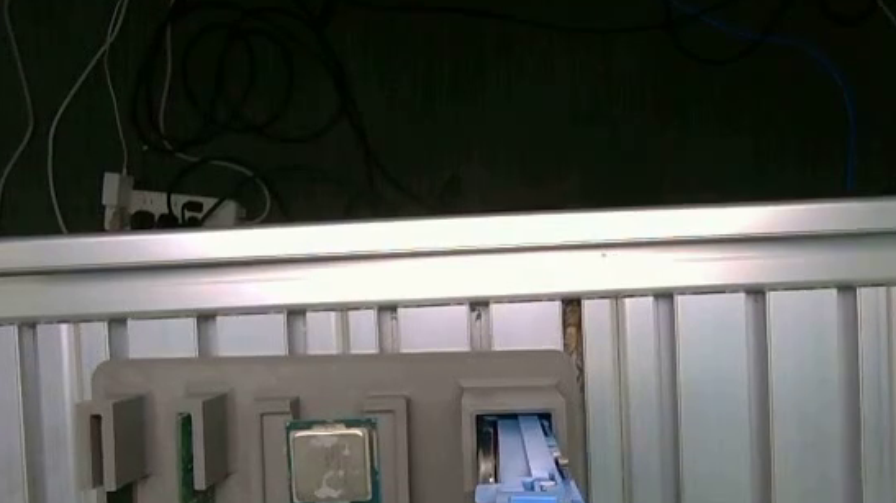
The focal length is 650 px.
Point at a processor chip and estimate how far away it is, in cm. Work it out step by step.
Location: (331, 451)
Edge pixels: (289, 466), (376, 463)
Apparent size = √((376 − 289)² + (466 − 463)²) = 87 px
Actual size ≈ 3.6 cm
Depth = focal length × actual size ÷ apparent size = 650 × 3.6 ÷ 87 = 26.9 cm
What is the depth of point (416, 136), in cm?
110.5
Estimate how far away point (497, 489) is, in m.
0.15
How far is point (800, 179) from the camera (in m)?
1.11
